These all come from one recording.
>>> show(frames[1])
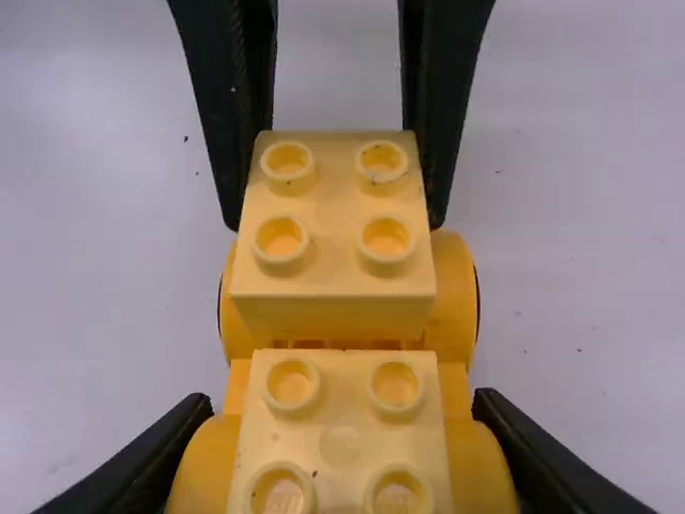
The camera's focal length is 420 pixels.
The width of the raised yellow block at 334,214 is 31 mm.
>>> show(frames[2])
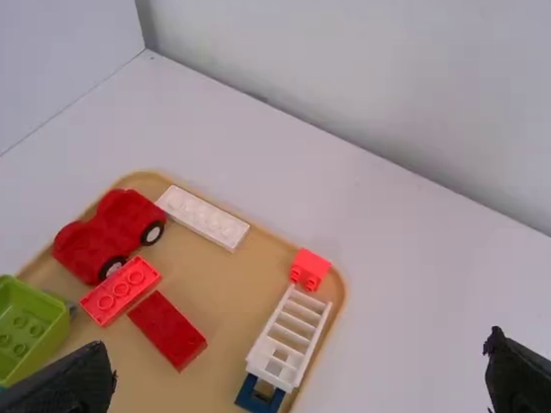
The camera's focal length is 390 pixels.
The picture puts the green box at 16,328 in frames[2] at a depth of 307 mm.
